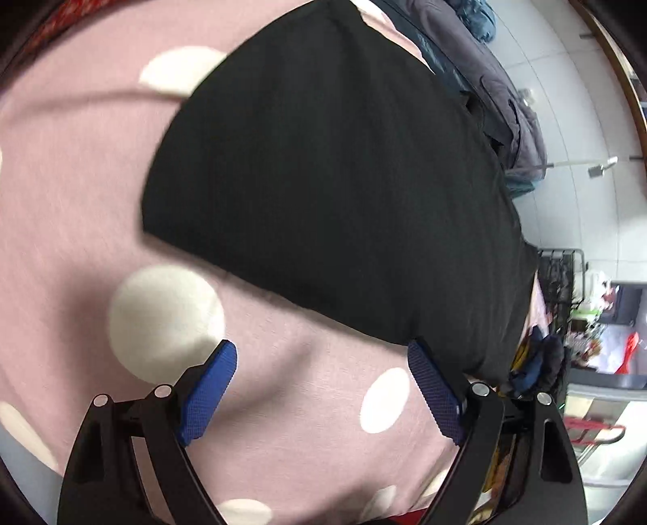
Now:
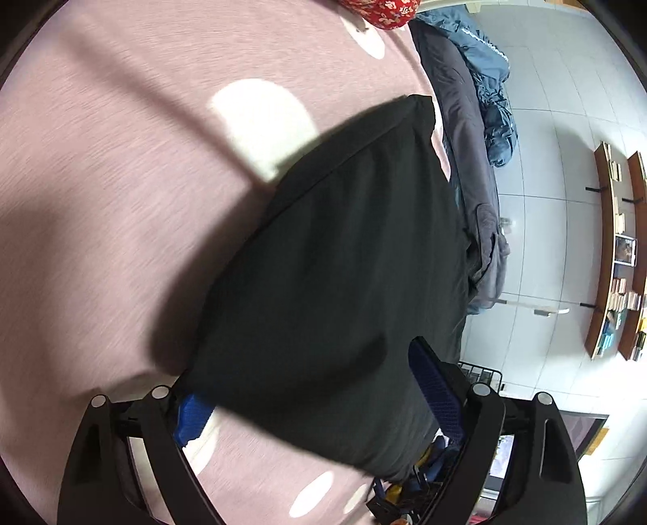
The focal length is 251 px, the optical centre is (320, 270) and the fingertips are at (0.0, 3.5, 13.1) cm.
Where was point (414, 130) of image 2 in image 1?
[333, 21]
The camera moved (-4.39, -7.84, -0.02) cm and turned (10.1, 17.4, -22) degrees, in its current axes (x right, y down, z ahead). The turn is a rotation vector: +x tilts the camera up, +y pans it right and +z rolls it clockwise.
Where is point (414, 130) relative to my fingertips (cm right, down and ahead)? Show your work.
Same point in image 1: (333, 21)
Lens distortion: too large to triangulate
Depth by eye ≈ 20.0 cm
Right of the camera ≈ 8.9 cm
Down from the camera ≈ -13.4 cm
From the fingertips = (right, down, depth) − fingertips = (8.9, -13.4, 20.0) − (0.0, 3.5, 13.1) = (8.9, -16.9, 6.9) cm
Between the fingers? no
